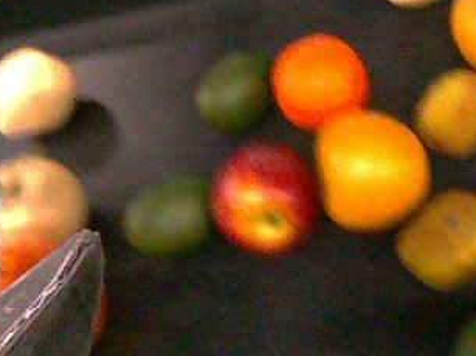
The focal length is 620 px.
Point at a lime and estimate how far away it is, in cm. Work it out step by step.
Pixel: (166, 222)
Edge pixels: (169, 180), (169, 254)
Size in the image = 254 - 180 = 74 px
Actual size: about 5.6 cm
Depth = focal length * actual size / size in the image = 620 * 5.6 / 74 = 46.9 cm
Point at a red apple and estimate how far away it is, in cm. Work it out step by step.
Pixel: (265, 194)
Edge pixels: (227, 237), (305, 160)
Size in the image = sqrt((305 - 227)^2 + (237 - 160)^2) = 110 px
Actual size: about 7.8 cm
Depth = focal length * actual size / size in the image = 620 * 7.8 / 110 = 44.0 cm
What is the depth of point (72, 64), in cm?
67.6
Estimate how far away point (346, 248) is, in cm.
44.7
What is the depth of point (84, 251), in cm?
9.1
